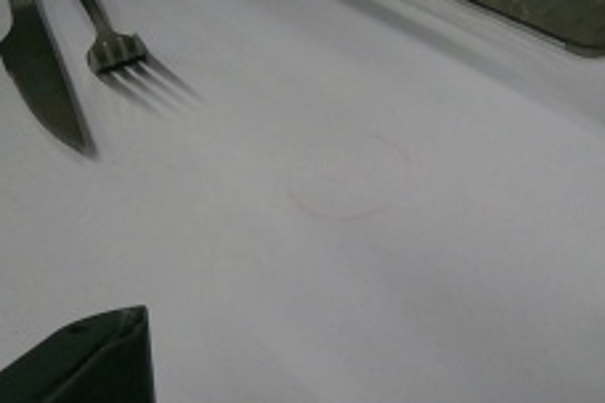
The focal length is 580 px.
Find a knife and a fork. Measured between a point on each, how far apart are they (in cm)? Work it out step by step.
Knife: pixel (27, 51), depth ≈ 24.4 cm
Fork: pixel (118, 51), depth ≈ 23.6 cm
Gap across the image ≈ 4.2 cm
Depth gap = 24.4 - 23.6 = 0.8 cm
Total distance = √(gap across the image² + depth gap²) = √(4.2² + 0.8²) = 4.3 cm
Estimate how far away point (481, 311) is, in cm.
14.7
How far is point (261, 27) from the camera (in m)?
0.241
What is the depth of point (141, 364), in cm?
8.4
